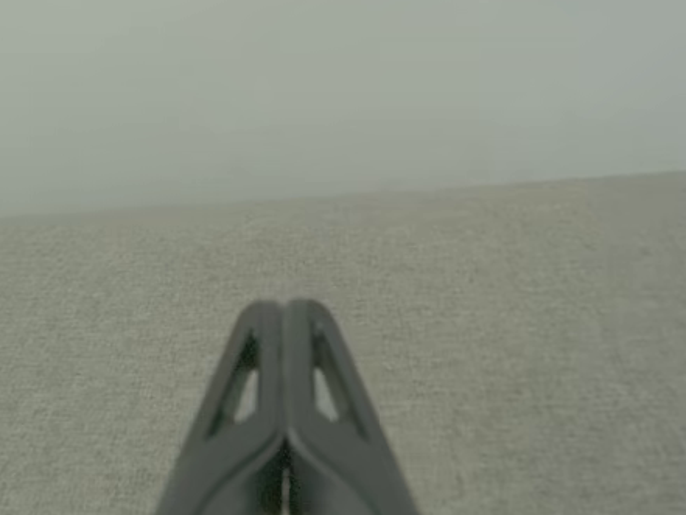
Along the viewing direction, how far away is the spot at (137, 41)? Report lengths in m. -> about 0.586 meters
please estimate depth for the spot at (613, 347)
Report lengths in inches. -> about 11.8 inches
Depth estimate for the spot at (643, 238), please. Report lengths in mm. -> about 375 millimeters
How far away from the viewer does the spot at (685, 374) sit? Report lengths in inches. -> about 11.3 inches
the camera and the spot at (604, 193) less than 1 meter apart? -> yes
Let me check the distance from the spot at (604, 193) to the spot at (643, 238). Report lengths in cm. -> about 5.5 centimeters
